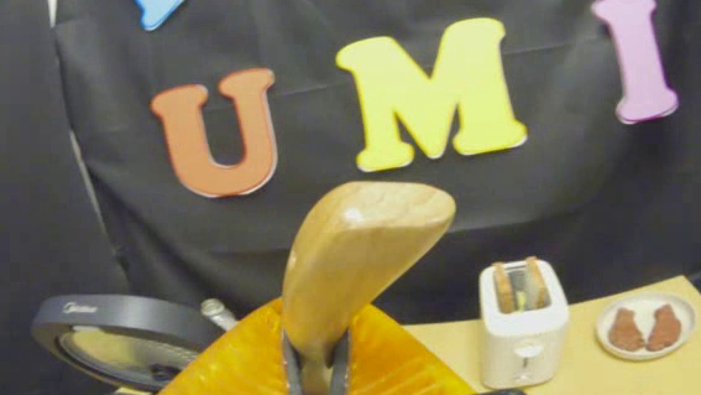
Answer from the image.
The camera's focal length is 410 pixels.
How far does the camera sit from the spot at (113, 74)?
31.1 inches
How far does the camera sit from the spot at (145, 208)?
35.5 inches
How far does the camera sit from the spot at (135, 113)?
32.9 inches
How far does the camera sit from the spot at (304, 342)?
4.4 inches
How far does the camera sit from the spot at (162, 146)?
34.2 inches
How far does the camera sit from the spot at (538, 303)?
21.8 inches
